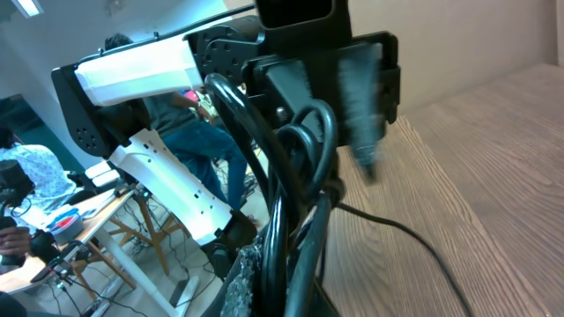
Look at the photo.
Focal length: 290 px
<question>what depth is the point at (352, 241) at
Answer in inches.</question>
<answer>21.6 inches</answer>
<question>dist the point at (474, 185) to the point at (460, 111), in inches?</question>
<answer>13.2 inches</answer>
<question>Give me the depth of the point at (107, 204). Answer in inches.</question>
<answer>54.2 inches</answer>
